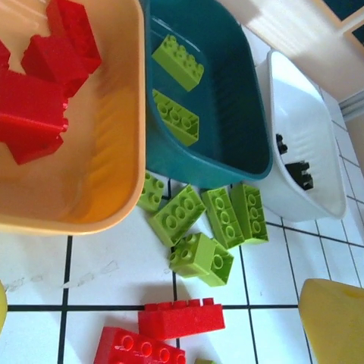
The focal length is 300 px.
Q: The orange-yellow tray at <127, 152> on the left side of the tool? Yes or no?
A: yes
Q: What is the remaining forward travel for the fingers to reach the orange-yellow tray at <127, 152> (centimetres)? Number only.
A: 13.3
